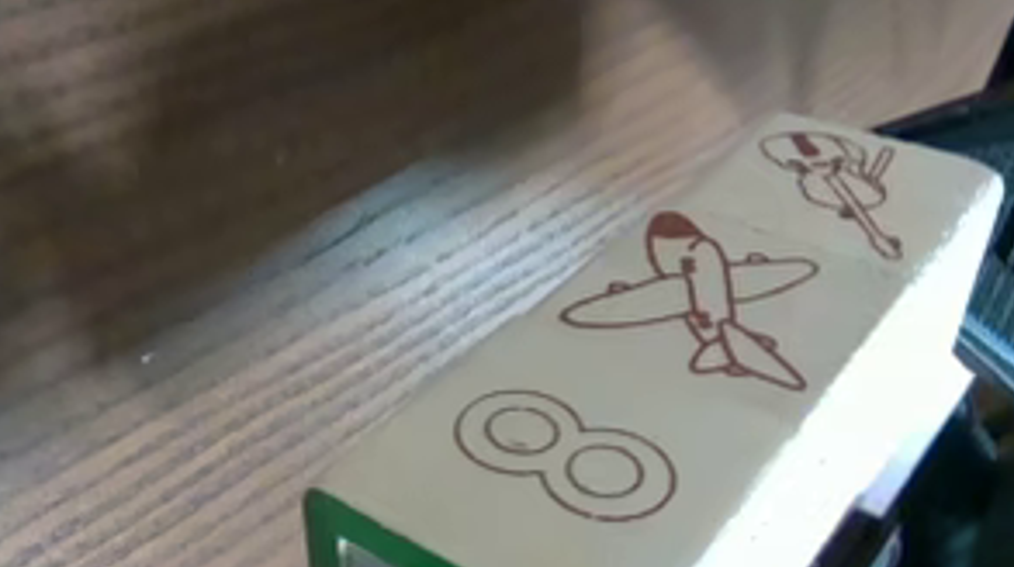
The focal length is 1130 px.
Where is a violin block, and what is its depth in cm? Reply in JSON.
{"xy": [569, 527], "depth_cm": 9.1}
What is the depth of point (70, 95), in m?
0.096
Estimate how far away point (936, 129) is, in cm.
14.4
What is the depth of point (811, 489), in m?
0.107
